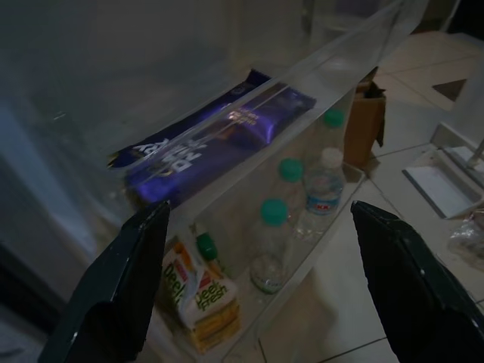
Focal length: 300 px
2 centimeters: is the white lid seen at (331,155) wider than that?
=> yep
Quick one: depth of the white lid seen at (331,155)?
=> 42.1 centimeters
